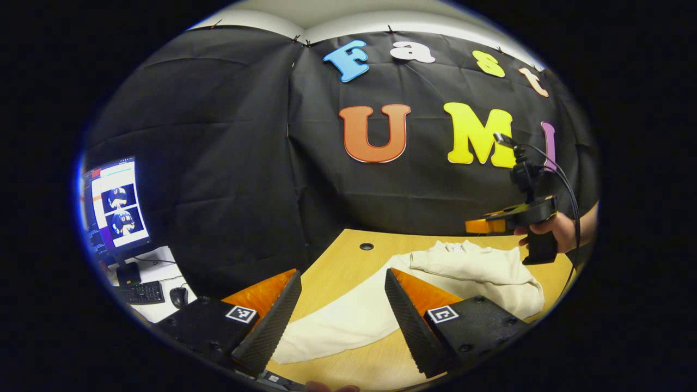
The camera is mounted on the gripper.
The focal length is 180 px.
**Looking at this photo, what's the depth of the wooden table at (337, 261) (centimeters)? Digits only.**
49.1

**What's the z-distance of the cream long-sleeved garment at (348, 318) from the camera (centimeters)? Digits only.**
26.6

**Camera-wise, the point at (445, 264) or the point at (421, 97), which is closer?**
point at (445, 264)

